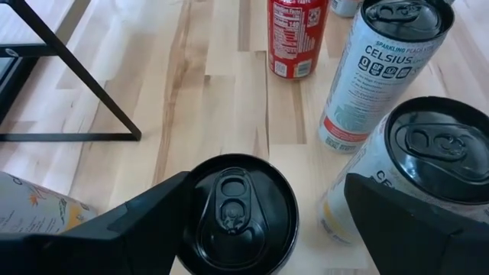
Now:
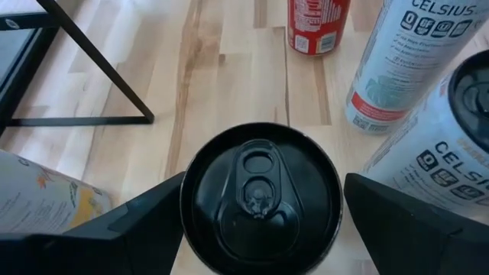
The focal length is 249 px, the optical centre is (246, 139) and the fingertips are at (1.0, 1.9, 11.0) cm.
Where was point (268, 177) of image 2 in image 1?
[241, 199]
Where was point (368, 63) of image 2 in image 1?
[336, 93]
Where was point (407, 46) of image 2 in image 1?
[364, 83]
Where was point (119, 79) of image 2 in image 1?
[107, 98]
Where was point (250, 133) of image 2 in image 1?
[228, 162]
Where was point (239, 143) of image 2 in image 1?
[218, 170]
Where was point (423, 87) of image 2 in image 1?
[380, 116]
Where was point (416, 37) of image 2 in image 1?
[371, 77]
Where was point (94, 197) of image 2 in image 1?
[82, 213]
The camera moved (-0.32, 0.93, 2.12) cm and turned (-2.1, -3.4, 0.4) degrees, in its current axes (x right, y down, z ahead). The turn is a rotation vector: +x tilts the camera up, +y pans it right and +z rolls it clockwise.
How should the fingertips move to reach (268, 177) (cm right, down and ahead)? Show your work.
Match in image 1: (241, 199)
Lens distortion: small
Corrected for the turn = (241, 199) rotated by (2.1, 3.4, -0.4) degrees = (256, 189)
Parallax in x = 256 - 268 = -12 px
Pixels from centre = 256 - 246 = 10 px
Depth = (focal length * move right - pixels from centre * move ahead) / parallax = (249 * (-0.32) - 10 * 2.12) / (-12) = (-79.68 - 21.2) / (-12) = -100.88 / (-12) = 8.4 cm
Right of the camera = (x - centre x) * depth / focal length = (268 - 246) * 8.4 / 249 = 0.7 cm
Down from the camera = (y - centre y) * depth / focal length = (177 - 139) * 8.4 / 249 = 1.3 cm
Offset = (right, down, depth) - fingertips = (0.7, 1.3, 8.4) - (1.0, 1.9, 11.0) = (-0.3, -0.6, -2.6) cm
Would the fingertips close on that exact spot? maybe
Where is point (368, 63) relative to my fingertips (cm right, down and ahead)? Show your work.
Match in image 1: (336, 93)
Lens distortion: small
Corrected for the turn = (336, 93) rotated by (2.1, 3.4, -0.4) degrees = (353, 82)
Parallax in y = 82 - 63 = 19 px
Pixels from centre = 82 - 139 = -57 px
Depth = (focal length * move down - pixels from centre * move ahead) / parallax = (249 * 0.93 - (-57) * 2.12) / 19 = (231.57 - (-120.84)) / 19 = 352.41 / 19 = 18.5 cm
Right of the camera = (x - centre x) * depth / focal length = (368 - 246) * 18.5 / 249 = 9.1 cm
Down from the camera = (y - centre y) * depth / focal length = (63 - 139) * 18.5 / 249 = -5.6 cm
Offset = (right, down, depth) - fingertips = (9.1, -5.6, 18.5) - (1.0, 1.9, 11.0) = (8.1, -7.5, 7.5) cm
Would the fingertips close on that exact spot? no
